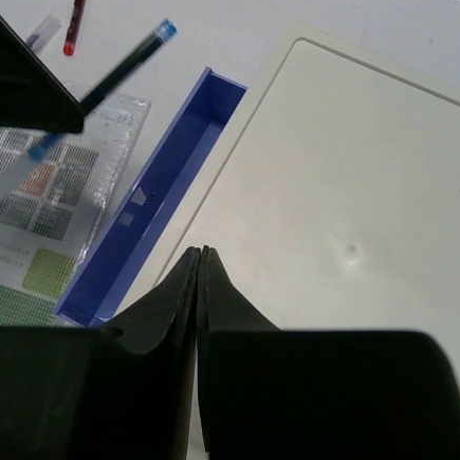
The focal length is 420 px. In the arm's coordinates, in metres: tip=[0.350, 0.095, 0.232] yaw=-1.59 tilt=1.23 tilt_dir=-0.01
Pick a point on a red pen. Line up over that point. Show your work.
Red pen: at (78, 10)
Spot straight below the gripper: (217, 317)
Error right in the picture ≈ -0.155 m
Error up in the picture ≈ 0.325 m
Picture right, in the arm's axes = (cos(yaw), sin(yaw)) = (cos(-1.59), sin(-1.59)) = (-0.019, -1.000)
Picture up, in the arm's axes = (-sin(yaw), cos(yaw)) = (1.000, -0.019)
Move = error right × picture right + error up × picture up = -0.155 × (-0.019, -1.000) + 0.325 × (1.000, -0.019) = (0.328, 0.149) m
New position = tip + move = (0.350, 0.095) + (0.328, 0.149) = (0.678, 0.244) m
Length of the move = √(0.328² + 0.149²) = 0.360 m
Already lined up (within 0.02 m)? 0.360 ≥ 0.02, so no
